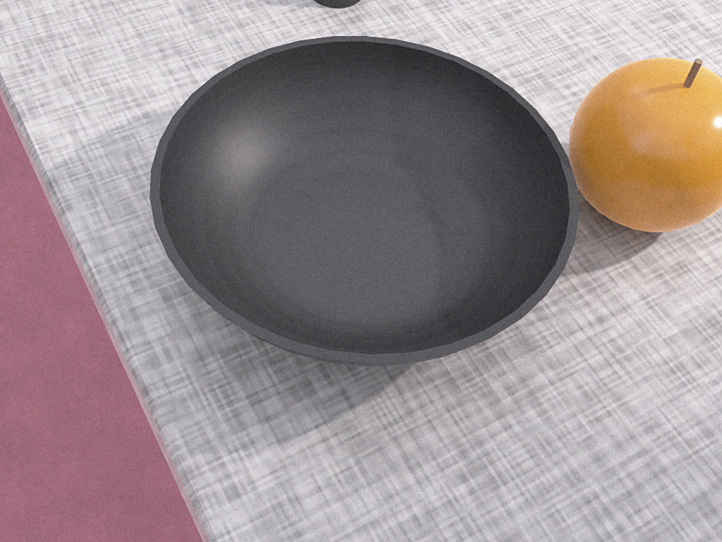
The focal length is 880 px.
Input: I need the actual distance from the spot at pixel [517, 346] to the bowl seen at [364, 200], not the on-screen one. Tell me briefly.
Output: It's about 7.6 cm.
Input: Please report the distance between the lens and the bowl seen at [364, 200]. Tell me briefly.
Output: Somewhere near 31.4 cm.
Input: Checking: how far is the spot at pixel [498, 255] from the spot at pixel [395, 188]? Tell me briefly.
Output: Best guess: 4.8 cm.
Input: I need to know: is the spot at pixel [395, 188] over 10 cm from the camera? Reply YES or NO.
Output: YES.
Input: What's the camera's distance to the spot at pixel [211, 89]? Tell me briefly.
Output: It's about 30.0 cm away.
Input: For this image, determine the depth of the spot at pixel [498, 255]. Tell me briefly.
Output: Around 29.5 cm.
